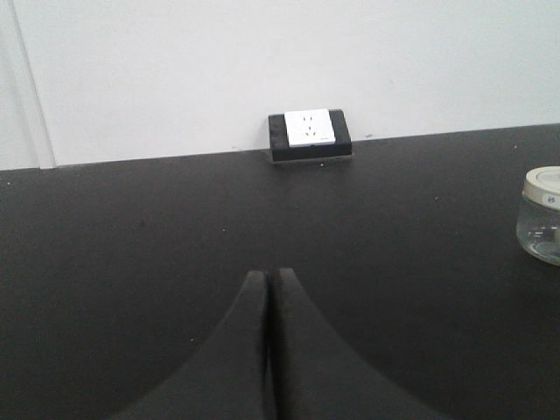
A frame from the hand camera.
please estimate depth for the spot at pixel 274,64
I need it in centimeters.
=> About 79.7cm
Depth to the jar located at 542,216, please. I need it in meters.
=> About 0.411m
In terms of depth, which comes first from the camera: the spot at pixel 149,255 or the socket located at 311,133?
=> The spot at pixel 149,255
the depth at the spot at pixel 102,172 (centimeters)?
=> About 77.4cm
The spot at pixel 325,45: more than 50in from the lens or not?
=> No
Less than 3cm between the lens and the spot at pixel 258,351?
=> No
